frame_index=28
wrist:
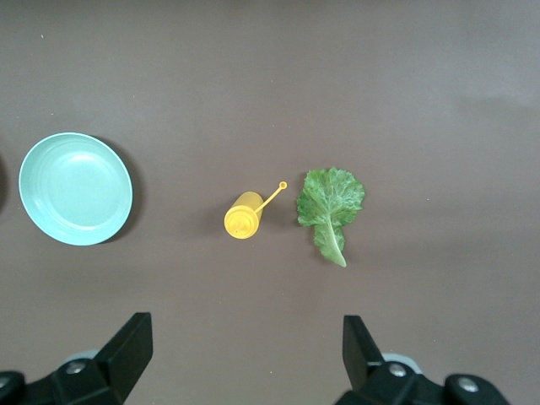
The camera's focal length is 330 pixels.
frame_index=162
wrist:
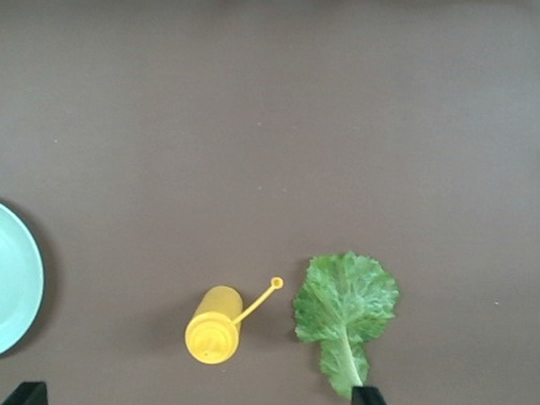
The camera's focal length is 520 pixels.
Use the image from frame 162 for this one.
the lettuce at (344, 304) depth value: 58.2 cm.
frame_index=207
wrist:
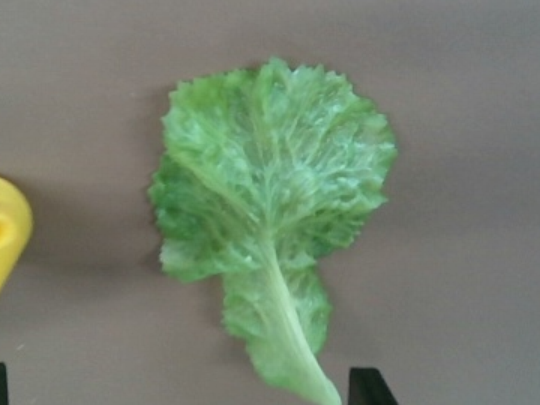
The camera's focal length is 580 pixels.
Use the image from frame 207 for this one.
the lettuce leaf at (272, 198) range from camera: 26.9 cm.
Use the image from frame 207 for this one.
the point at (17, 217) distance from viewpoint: 25.5 cm.
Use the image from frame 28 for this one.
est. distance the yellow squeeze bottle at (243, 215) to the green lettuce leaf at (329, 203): 18.7 cm.
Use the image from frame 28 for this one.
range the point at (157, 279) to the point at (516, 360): 71.4 cm.
